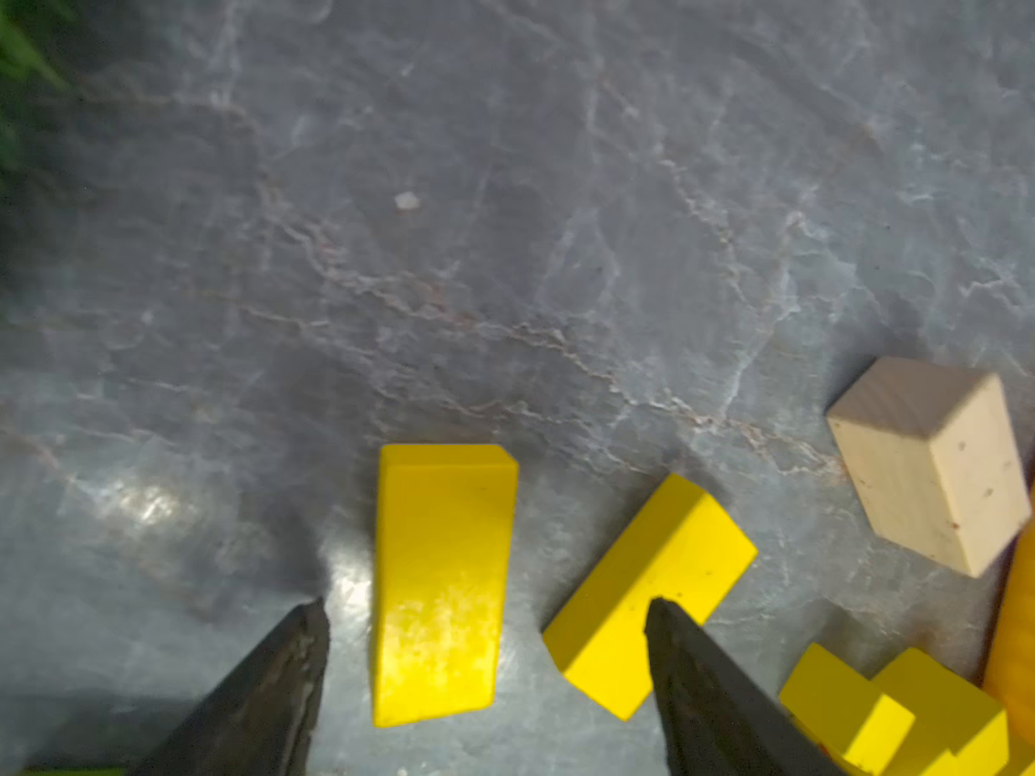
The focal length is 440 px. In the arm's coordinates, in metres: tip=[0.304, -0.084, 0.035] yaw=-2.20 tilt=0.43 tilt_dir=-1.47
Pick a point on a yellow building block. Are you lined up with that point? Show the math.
Yellow building block: at (679, 556)
Spot straight below the gripper: (464, 603)
Error right in the picture ≈ 0.061 m
Error up in the picture ≈ 0.001 m
Picture right, in the arm's axes = (cos(yaw), sin(yaw)) = (cos(-2.20), sin(-2.20)) = (-0.589, -0.808)
Picture up, in the arm's axes = (-sin(yaw), cos(yaw)) = (0.808, -0.589)
Move = error right × picture right + error up × picture up = 0.061 × (-0.589, -0.808) + 0.001 × (0.808, -0.589) = (-0.035, -0.050) m
New position = tip + move = (0.304, -0.084) + (-0.035, -0.050) = (0.269, -0.134) m
Distance to move = √((-0.035)² + (-0.050)²) = 0.061 m
Lined up (within 0.02 m)? 0.061 ≥ 0.02, so no
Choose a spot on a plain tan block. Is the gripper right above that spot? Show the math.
Plain tan block: at (920, 418)
Spot straight below the gripper: (464, 603)
Error right in the picture ≈ 0.134 m
Error up in the picture ≈ 0.034 m
Picture right, in the arm's axes = (cos(yaw), sin(yaw)) = (cos(-2.20), sin(-2.20)) = (-0.589, -0.808)
Picture up, in the arm's axes = (-sin(yaw), cos(yaw)) = (0.808, -0.589)
Move = error right × picture right + error up × picture up = 0.134 × (-0.589, -0.808) + 0.034 × (0.808, -0.589) = (-0.051, -0.128) m
New position = tip + move = (0.304, -0.084) + (-0.051, -0.128) = (0.253, -0.212) m
Distance to move = √((-0.051)² + (-0.128)²) = 0.138 m
Lined up (within 0.02 m)? 0.138 ≥ 0.02, so no
